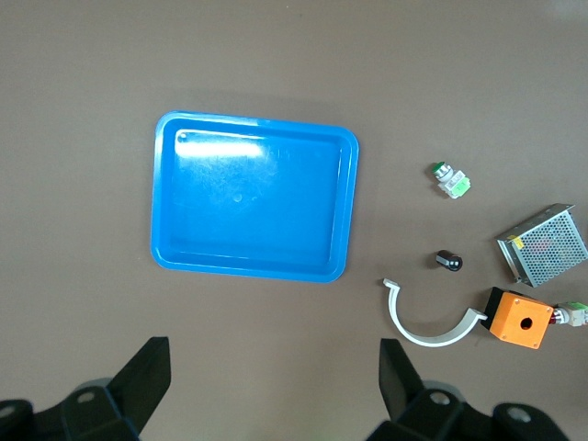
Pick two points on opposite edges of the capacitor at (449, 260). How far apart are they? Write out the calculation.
Real size ≈ 4.6 cm
Edges: (437, 254), (461, 266)
Size in the image = √((461 - 437)² + (266 - 254)²) = 27 px
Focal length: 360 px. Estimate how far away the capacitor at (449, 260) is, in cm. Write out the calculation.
Distance = focal length × real size / size in the image = 360 × 4.6 / 27 = 61.3 cm
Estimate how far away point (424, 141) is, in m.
0.615
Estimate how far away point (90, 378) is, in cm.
66.0
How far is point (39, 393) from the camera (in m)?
0.661
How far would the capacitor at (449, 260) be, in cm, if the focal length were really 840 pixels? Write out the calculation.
Distance = focal length × real size / size in the image = 840 × 4.6 / 27 = 143.1 cm
